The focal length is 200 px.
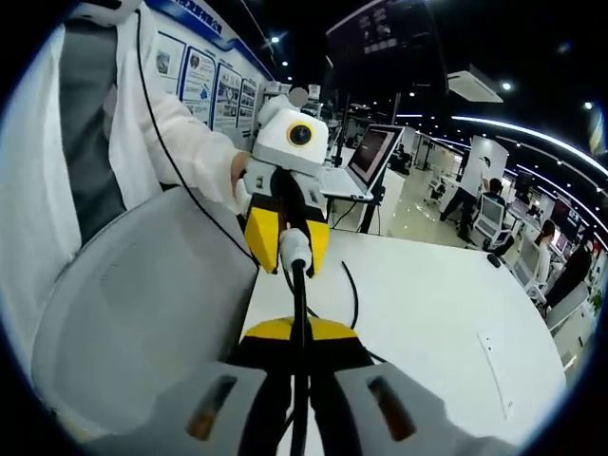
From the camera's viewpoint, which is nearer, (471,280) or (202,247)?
(202,247)

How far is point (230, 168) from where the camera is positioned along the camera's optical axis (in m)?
0.248

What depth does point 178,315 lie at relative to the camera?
0.218 meters

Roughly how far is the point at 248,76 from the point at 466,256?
344.1cm

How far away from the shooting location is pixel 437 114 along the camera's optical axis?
357.5cm

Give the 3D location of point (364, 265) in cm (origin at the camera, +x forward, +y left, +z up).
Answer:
(53.0, -16.8, -10.3)

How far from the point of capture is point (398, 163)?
490.2cm

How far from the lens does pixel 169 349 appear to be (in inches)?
7.23

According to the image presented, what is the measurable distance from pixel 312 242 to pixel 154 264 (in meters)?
0.205

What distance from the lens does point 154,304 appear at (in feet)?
0.608

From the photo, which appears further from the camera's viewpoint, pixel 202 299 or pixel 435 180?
pixel 435 180

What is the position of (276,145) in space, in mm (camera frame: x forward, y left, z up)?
(191, 27, 84)

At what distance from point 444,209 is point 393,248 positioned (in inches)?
133.19

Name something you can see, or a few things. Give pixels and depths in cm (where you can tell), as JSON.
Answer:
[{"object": "cable", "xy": [299, 304]}, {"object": "gland", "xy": [295, 249], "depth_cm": 12.4}]

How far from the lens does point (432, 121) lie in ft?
12.773

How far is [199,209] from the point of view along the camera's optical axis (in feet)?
0.992

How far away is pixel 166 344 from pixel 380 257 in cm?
57.1
